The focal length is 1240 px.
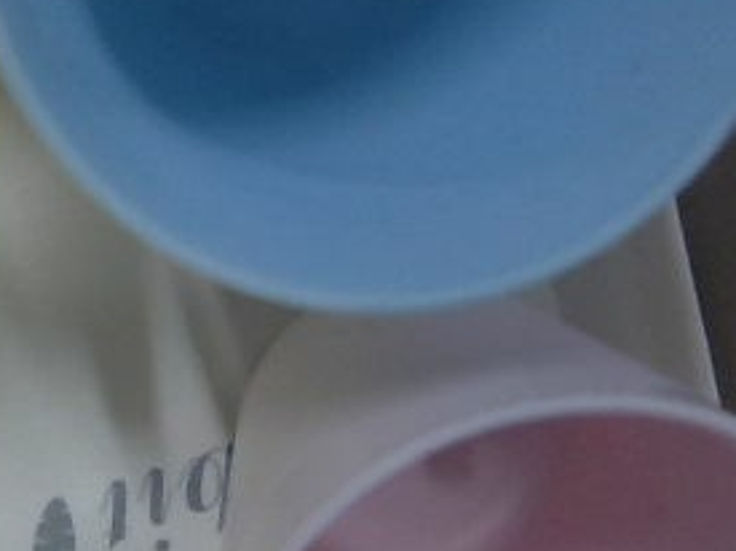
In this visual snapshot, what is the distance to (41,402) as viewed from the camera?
0.653 feet

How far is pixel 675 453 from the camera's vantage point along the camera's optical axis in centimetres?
17.6

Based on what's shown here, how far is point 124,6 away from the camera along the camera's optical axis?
0.178 meters

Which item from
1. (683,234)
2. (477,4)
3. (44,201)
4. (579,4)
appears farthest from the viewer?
(683,234)

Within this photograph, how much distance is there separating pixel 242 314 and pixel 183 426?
2.2cm

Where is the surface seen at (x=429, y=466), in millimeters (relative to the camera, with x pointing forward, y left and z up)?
(214, -10, -32)

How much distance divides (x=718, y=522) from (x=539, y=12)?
71mm

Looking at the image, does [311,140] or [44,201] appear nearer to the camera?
[311,140]

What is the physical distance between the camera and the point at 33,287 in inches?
7.61

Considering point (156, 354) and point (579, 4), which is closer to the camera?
point (579, 4)

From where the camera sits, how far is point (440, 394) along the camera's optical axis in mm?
142

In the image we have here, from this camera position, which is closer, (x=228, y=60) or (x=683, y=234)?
(x=228, y=60)

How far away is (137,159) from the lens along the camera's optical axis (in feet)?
0.396

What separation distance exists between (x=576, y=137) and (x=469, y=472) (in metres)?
0.096

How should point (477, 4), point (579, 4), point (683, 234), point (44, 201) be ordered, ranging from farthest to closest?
point (683, 234) > point (44, 201) > point (477, 4) > point (579, 4)

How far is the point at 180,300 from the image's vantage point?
0.198 metres

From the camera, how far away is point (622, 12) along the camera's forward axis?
0.448 ft

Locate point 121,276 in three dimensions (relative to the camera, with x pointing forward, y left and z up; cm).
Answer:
(19.5, 3.9, 0.0)

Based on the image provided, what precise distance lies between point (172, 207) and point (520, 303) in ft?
0.319

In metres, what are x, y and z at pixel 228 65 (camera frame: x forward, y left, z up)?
(0.184, 0.021, 0.032)

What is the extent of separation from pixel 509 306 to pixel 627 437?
0.026 m

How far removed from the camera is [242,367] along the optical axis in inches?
8.02

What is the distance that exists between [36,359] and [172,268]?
0.088 feet
